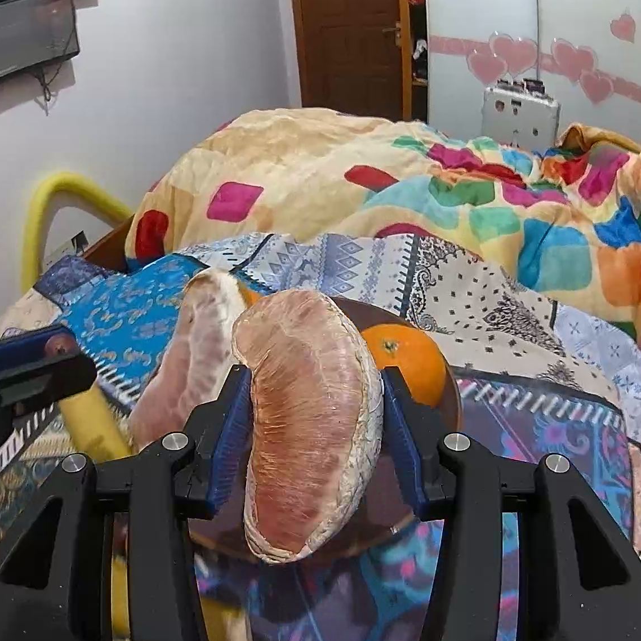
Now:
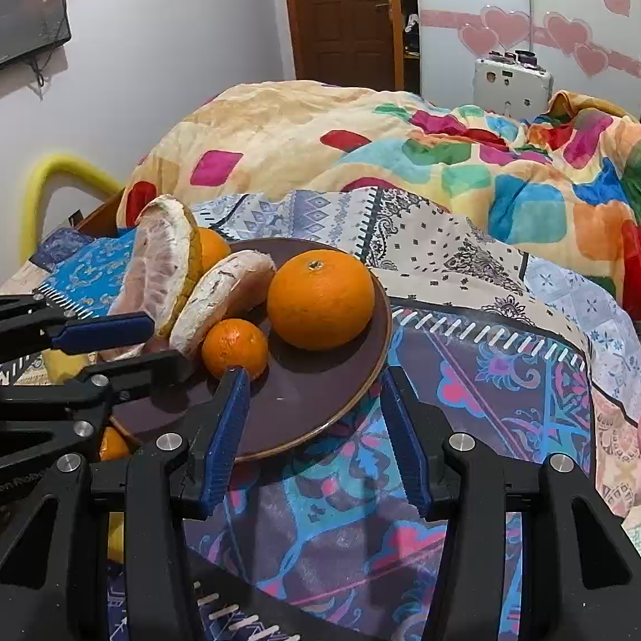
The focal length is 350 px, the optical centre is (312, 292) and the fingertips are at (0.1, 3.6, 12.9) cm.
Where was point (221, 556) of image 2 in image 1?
out of view
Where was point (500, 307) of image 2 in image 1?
[553, 375]
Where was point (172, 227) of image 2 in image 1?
[224, 306]
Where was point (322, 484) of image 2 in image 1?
[400, 567]
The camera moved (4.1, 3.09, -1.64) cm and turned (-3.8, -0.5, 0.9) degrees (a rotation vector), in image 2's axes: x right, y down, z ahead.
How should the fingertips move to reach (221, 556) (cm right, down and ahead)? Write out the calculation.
Same point in image 1: out of view, so can't triangulate
Estimated depth ≈ 12.3 cm
Right of the camera ≈ -4.2 cm
Down from the camera ≈ 12.2 cm
Offset = (right, down, depth) − fingertips = (-4.2, 12.2, 12.3) − (0.1, 3.6, 12.9) = (-4.3, 8.6, -0.6) cm
Between the fingers? no
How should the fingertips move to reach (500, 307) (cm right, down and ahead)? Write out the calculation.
Same point in image 1: (553, 375)
Lens distortion: too large to triangulate
Estimated depth ≈ 21.3 cm
Right of the camera ≈ 12.8 cm
Down from the camera ≈ 1.1 cm
Offset = (right, down, depth) − fingertips = (12.8, 1.1, 21.3) − (0.1, 3.6, 12.9) = (12.7, -2.5, 8.4) cm
Between the fingers? no
